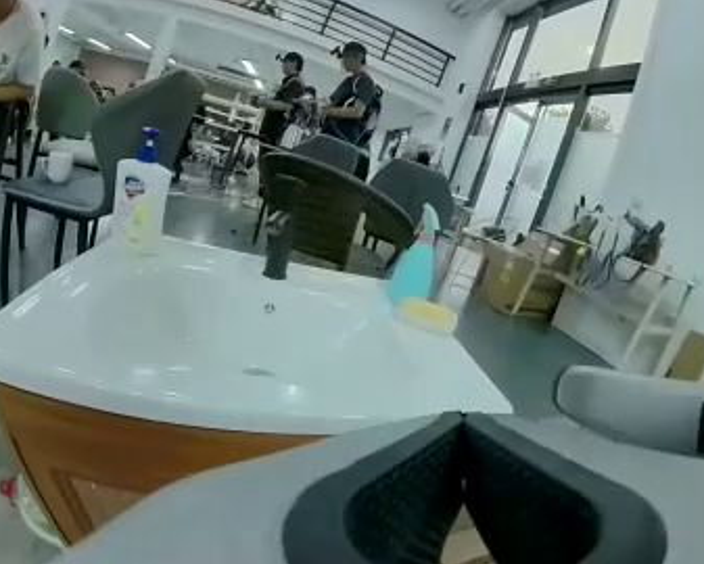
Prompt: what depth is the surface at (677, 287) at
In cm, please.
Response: 117.2 centimetres

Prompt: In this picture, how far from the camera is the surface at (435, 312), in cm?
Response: 54.7 centimetres

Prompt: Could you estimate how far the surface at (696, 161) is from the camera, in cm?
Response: 123.4 centimetres

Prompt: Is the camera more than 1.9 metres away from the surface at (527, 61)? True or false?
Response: true

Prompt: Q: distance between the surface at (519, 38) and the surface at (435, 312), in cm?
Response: 587.0 centimetres

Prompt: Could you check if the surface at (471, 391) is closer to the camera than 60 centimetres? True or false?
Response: true

